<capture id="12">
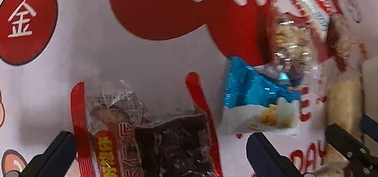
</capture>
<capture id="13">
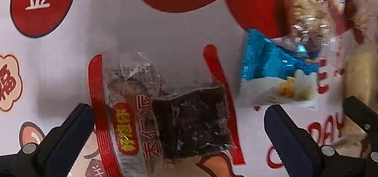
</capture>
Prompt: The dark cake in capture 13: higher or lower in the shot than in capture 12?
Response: higher

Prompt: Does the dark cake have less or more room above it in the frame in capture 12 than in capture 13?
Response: more

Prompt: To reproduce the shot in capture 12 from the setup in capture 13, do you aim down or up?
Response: up

